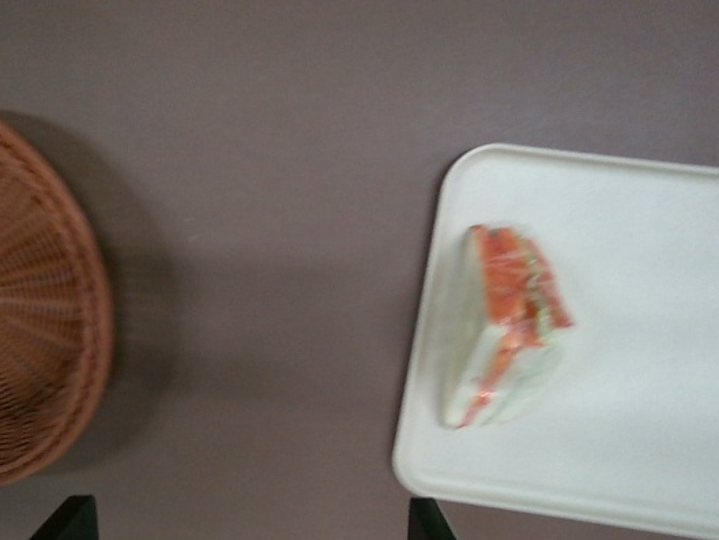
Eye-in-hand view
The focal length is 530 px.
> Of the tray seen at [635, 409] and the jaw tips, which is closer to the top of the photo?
the tray seen at [635, 409]
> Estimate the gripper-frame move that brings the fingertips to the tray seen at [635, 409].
right: 26.8 cm; down: 4.2 cm; forward: 22.5 cm
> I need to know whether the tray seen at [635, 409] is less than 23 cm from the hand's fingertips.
no
